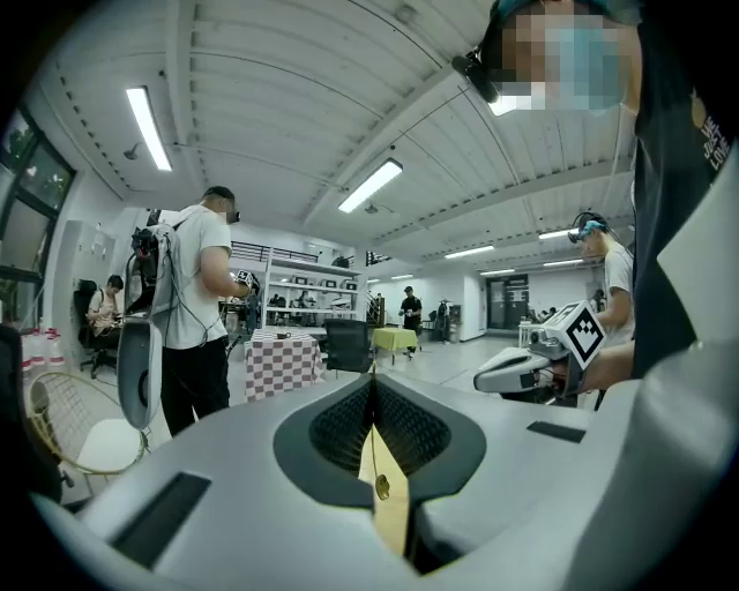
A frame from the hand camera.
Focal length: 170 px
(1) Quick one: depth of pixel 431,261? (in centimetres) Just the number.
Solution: 565.1
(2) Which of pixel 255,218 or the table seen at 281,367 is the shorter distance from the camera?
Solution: table seen at 281,367
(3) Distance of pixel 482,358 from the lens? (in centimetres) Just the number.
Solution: 385.4
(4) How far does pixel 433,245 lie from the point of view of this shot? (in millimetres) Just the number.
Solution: 5229
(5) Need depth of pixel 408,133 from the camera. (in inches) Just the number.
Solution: 62.8
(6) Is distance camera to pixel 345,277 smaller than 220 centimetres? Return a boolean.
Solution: false
